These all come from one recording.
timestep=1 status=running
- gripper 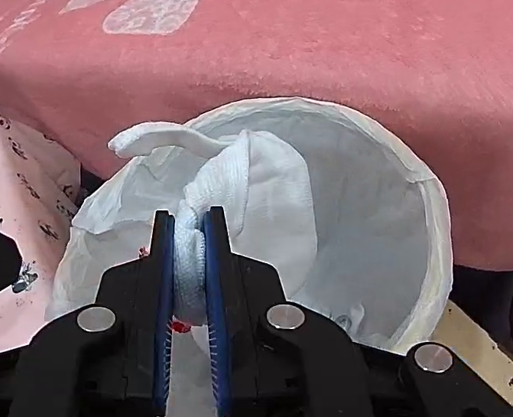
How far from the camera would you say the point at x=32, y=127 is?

The point at x=32, y=127 sits about 0.592 metres away.

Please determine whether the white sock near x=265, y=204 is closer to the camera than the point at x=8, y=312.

yes

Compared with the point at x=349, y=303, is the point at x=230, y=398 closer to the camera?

yes

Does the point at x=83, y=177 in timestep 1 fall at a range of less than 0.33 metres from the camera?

no

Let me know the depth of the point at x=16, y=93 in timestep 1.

Around 0.545 metres.

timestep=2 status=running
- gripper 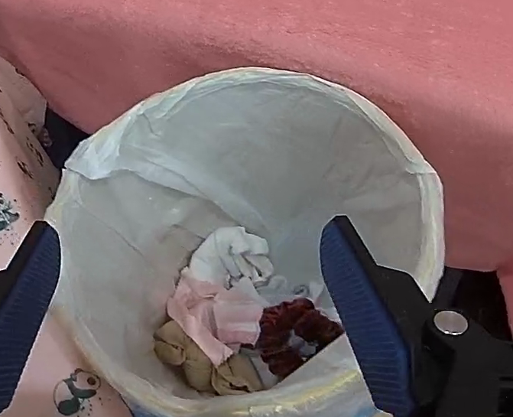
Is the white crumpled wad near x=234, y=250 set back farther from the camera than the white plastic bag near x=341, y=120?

yes

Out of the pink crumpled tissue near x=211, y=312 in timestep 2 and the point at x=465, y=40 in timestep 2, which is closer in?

The point at x=465, y=40 in timestep 2 is closer.

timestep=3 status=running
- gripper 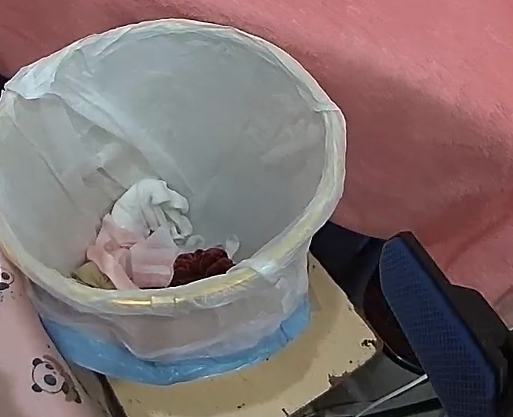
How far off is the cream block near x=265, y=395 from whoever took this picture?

The cream block near x=265, y=395 sits about 0.448 metres away.

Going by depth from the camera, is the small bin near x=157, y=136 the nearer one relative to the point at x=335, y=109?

no

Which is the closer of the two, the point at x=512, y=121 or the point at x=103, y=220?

The point at x=512, y=121, it seems.

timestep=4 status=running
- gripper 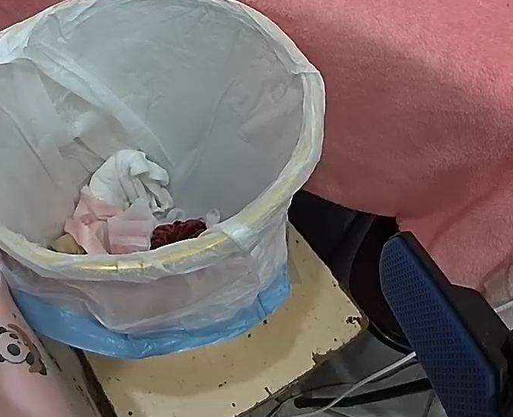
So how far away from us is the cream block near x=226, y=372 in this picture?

Its depth is about 0.440 metres.

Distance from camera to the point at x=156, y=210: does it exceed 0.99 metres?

no

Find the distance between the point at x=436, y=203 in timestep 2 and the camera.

Roughly 0.266 metres.

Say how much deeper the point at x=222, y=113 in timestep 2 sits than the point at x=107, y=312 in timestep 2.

0.050 metres.

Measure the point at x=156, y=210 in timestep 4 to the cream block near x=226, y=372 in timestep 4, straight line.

Best guess: 0.185 metres.

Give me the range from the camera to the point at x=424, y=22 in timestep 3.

0.340 metres or so.

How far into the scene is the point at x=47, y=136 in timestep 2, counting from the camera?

Roughly 0.603 metres.

